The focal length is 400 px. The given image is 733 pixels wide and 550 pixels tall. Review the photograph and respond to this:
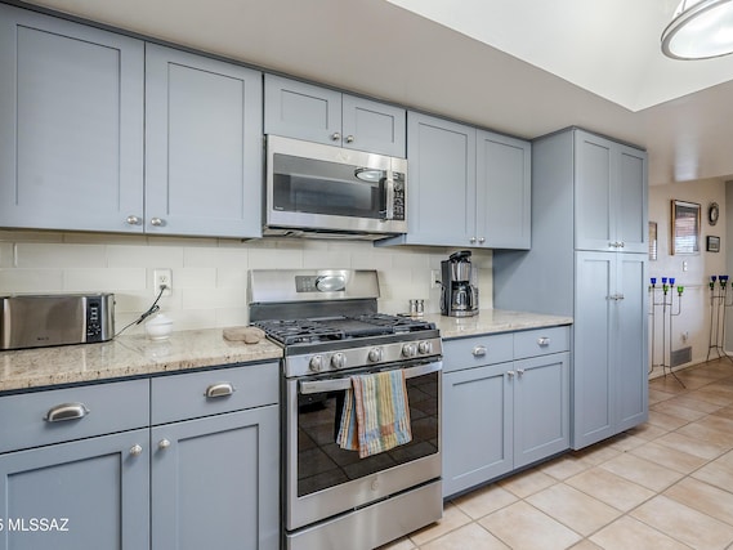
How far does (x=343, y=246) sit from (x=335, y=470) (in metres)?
1.22

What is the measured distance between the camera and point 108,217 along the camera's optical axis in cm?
154

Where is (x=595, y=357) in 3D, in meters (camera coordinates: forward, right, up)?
(2.63, 1.51, -0.54)

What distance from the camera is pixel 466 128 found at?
2.47m

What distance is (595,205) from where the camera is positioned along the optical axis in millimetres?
2625

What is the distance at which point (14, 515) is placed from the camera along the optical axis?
114cm

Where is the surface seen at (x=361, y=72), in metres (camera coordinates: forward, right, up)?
(1.86, -0.02, 0.94)

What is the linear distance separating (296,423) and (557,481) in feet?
5.55

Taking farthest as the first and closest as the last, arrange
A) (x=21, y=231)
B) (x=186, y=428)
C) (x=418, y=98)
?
(x=418, y=98) → (x=21, y=231) → (x=186, y=428)

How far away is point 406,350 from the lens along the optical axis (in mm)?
1788

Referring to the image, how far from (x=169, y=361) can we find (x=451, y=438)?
1.39 m

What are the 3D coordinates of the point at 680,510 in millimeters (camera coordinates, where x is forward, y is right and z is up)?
(2019, 1588, -1191)

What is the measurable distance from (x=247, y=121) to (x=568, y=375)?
2.35 m

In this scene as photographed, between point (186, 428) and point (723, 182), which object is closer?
point (186, 428)

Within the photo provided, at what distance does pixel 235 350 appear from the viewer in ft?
4.87

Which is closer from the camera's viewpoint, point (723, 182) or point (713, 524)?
point (713, 524)

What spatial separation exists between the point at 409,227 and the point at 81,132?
1.51m

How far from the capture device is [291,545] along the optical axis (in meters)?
1.53

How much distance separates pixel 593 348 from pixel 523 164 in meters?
1.31

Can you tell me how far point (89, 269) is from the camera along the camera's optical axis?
1.75 metres

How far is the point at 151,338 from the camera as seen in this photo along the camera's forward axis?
1.74 metres

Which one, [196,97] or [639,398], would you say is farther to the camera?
[639,398]

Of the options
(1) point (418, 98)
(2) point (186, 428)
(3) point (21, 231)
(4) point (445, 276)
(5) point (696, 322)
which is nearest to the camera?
(2) point (186, 428)
